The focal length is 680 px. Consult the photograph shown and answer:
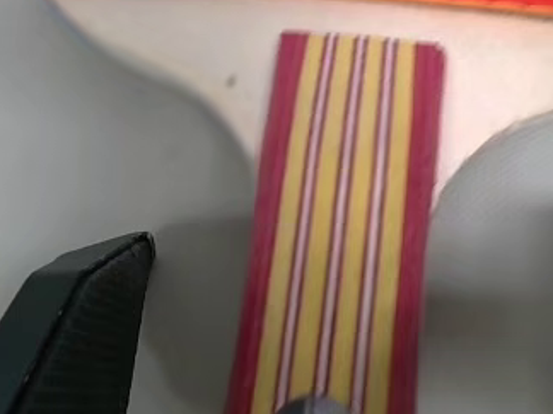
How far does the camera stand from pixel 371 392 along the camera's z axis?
0.084 metres

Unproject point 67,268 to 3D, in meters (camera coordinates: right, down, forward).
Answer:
(-0.024, 0.007, 0.079)

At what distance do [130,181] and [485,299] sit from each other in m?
0.059

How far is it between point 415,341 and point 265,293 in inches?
0.81

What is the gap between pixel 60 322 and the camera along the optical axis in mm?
71

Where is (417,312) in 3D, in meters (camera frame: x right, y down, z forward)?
(0.019, 0.014, 0.089)

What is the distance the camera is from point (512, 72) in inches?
3.95

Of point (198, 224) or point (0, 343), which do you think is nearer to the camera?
point (0, 343)

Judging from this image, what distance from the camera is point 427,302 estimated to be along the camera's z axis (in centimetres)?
10.1

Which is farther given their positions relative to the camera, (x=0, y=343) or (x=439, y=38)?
(x=439, y=38)

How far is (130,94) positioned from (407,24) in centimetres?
4.8

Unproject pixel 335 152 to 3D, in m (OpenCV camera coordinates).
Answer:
(0.008, -0.008, 0.095)

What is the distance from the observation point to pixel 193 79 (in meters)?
0.103

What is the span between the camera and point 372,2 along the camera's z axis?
0.104m

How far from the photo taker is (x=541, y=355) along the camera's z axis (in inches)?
3.86

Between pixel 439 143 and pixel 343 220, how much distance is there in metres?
0.019

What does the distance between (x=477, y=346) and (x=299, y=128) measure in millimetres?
41

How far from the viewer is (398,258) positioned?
0.295 ft

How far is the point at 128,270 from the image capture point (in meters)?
0.084
